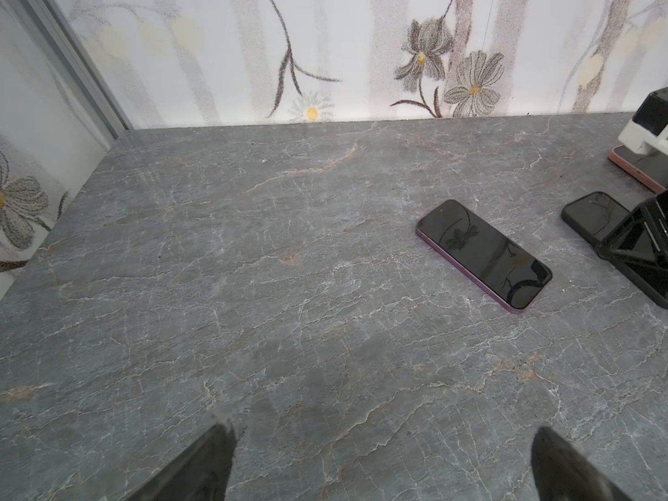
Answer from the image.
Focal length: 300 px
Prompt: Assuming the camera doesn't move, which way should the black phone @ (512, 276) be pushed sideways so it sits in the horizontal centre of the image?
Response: left

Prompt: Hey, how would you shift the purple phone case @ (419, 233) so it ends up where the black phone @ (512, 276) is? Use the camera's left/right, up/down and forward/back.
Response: 0.092 meters to the right, 0.046 meters down, 0.034 meters back

